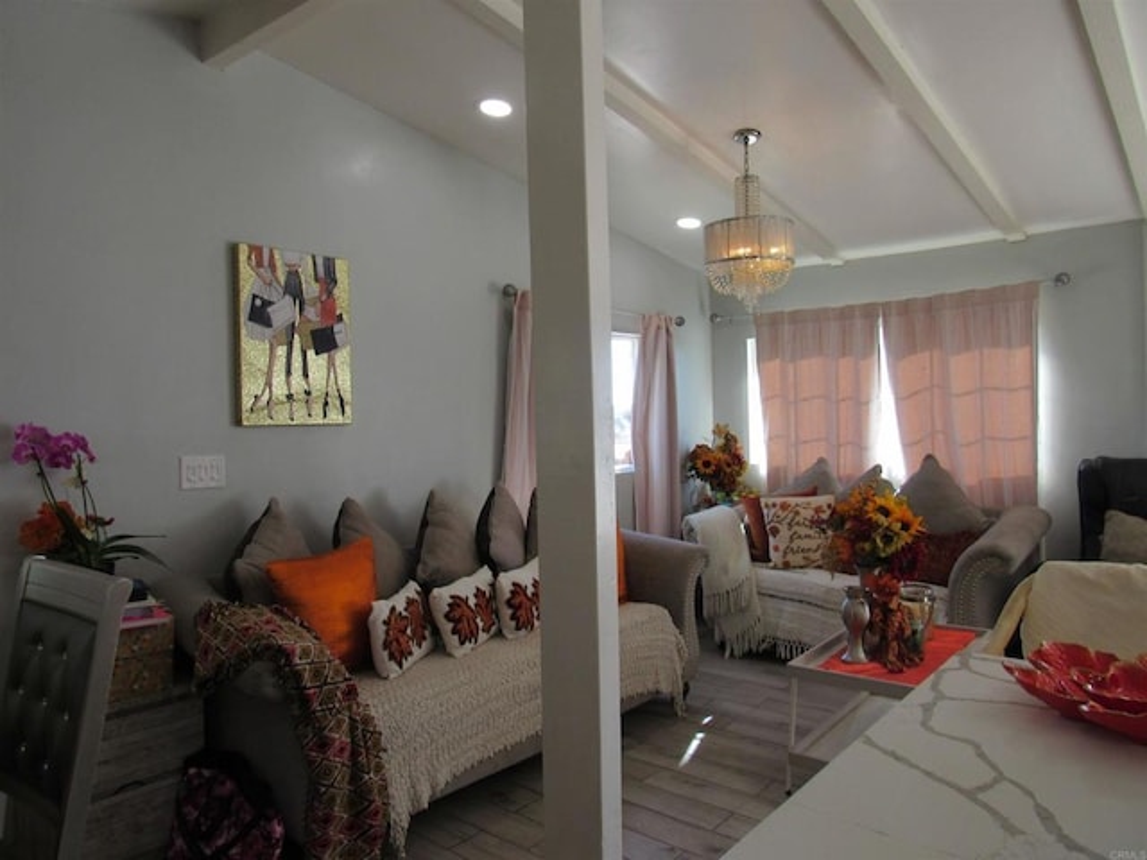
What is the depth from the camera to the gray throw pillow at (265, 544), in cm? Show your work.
Edge pixels: (294, 520), (240, 599)
Physical size across the view ≈ 33.3 cm
Size in the image = sqrt((294 - 240)^2 + (599 - 520)^2) = 96 px
Focal length ≈ 770 px
Depth = focal length * physical size / size in the image = 770 * 33.3 / 96 = 267.1 cm
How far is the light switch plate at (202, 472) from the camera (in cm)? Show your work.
Edge pixels: (179, 472), (226, 472)
Physical size across the view ≈ 17.0 cm
Size in the image = 226 - 179 = 47 px
Depth = focal length * physical size / size in the image = 770 * 17.0 / 47 = 278.5 cm
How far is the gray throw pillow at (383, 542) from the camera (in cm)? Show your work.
Edge pixels: (338, 511), (402, 587)
Physical size across the view ≈ 38.5 cm
Size in the image = sqrt((402 - 338)^2 + (587 - 511)^2) = 99 px
Depth = focal length * physical size / size in the image = 770 * 38.5 / 99 = 299.4 cm
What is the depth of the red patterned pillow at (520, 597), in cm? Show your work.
Edge pixels: (537, 557), (508, 638)
Physical size across the view ≈ 32.8 cm
Size in the image = sqrt((537 - 508)^2 + (638 - 557)^2) = 86 px
Depth = focal length * physical size / size in the image = 770 * 32.8 / 86 = 293.7 cm
